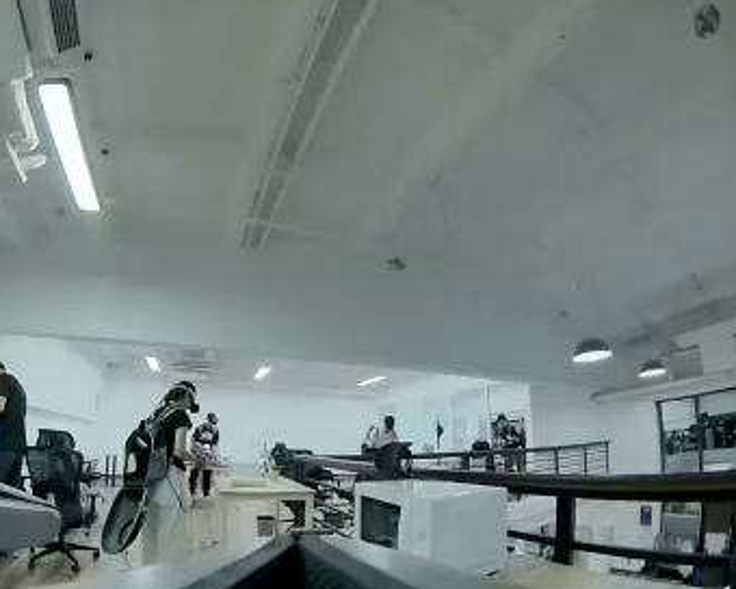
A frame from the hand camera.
Give me the direct distance from point <87, 217> to the ceiling tube at pixel <68, 144>. Reply in plain English.

Around 160 cm, point to point.

what is distance of point <115, 146> to the camera
Reply in plain English.

Roughly 216 cm from the viewpoint.

How far off is the ceiling tube at pixel <68, 144> from whoever took this picture? Reply in plain English.

The depth is 145 cm.

Work out how far point <390, 126> is from the camera's viewpoint. Reply in plain English.

Depth: 264 cm.

Is point <479, 137> nearer to the point the photo was taken from than point <462, 442>? Write 1 for yes and 0 for no.

1

Please tell me the depth of point <169, 217> as seen from the camera. Reply in plain English.

I'd estimate 305 cm.

What distance separates point <462, 442> from point <115, 146>? Reply in plain English.

Approximately 581 cm.

Depth to point <87, 217>, please. Reply in plain English.

It's about 265 cm away.

